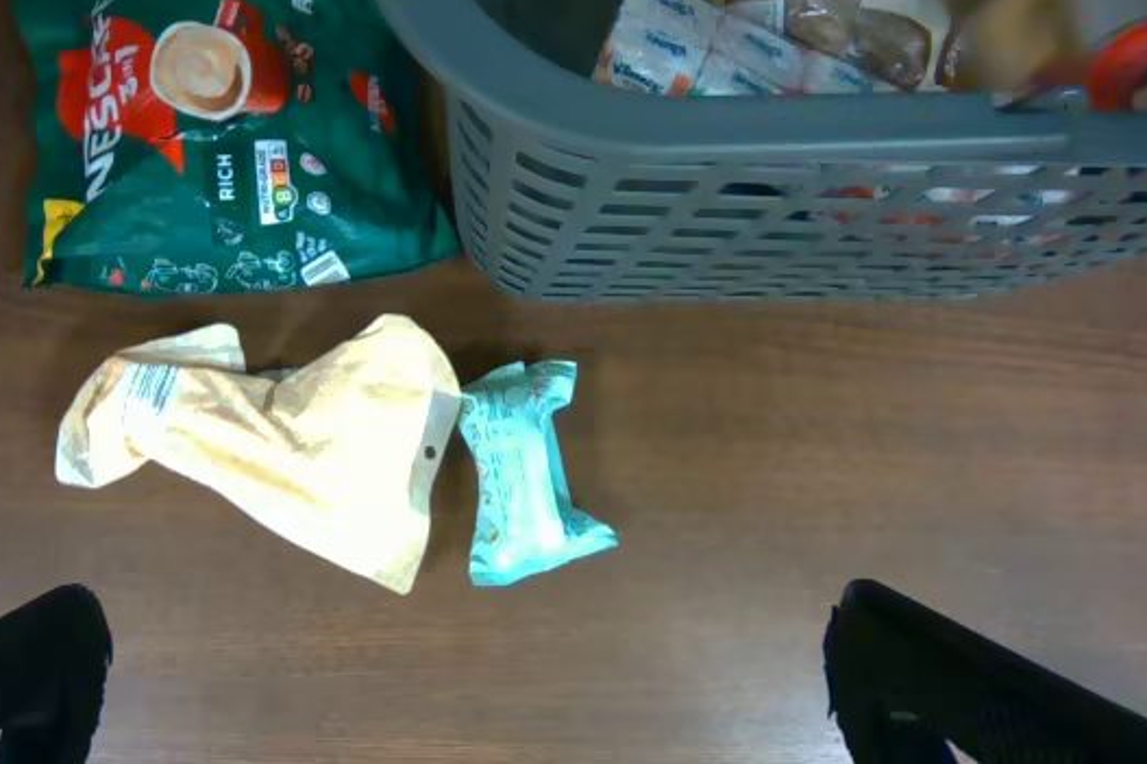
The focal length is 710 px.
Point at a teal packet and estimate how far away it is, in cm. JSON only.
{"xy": [523, 471], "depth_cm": 37.7}
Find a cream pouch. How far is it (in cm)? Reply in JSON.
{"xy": [284, 442], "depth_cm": 38.2}
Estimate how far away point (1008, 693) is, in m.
0.065
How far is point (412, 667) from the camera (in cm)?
39.4
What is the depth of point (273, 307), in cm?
42.7
